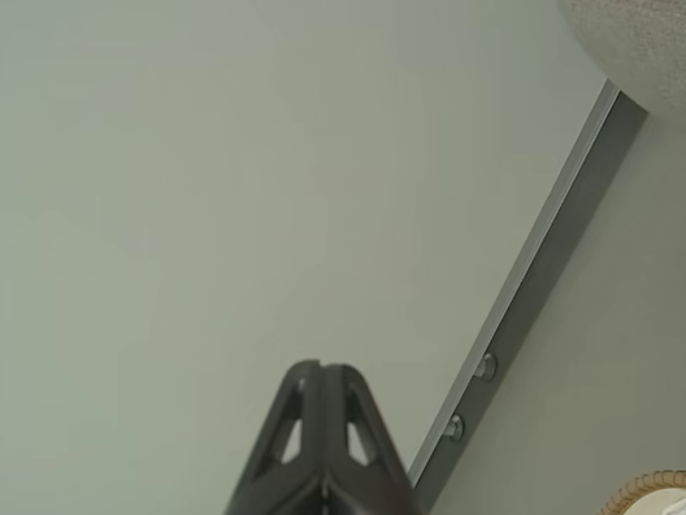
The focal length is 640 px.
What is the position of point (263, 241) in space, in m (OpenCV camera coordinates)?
(-0.083, -0.016, 0.664)

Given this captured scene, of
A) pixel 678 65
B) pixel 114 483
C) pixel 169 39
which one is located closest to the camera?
pixel 678 65

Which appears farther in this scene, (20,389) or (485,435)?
(485,435)

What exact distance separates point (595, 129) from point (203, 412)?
53.2 centimetres

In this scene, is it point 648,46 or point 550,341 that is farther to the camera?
point 550,341

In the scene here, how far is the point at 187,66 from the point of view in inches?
22.80

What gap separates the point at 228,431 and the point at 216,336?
0.137 m

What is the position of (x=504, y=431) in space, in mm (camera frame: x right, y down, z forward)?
(207, 223, 807)

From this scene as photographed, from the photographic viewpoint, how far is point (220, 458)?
2.524 ft

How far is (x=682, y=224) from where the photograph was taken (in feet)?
2.075

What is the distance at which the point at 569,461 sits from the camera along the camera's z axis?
2.260 feet

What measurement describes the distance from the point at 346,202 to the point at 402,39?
161 mm

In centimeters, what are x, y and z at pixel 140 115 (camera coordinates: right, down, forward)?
(-18.4, -12.9, 58.6)

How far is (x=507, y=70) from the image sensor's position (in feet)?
2.122

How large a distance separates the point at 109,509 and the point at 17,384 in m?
0.218

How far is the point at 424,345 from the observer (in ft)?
2.505

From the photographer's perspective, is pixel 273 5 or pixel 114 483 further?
pixel 114 483

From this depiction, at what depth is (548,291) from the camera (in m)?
0.794

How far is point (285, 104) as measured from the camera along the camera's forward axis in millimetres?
612

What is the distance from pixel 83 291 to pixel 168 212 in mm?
124

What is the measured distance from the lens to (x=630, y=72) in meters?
0.319

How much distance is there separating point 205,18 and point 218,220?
185 mm

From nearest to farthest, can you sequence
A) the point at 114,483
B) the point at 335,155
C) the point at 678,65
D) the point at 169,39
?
the point at 678,65, the point at 169,39, the point at 335,155, the point at 114,483
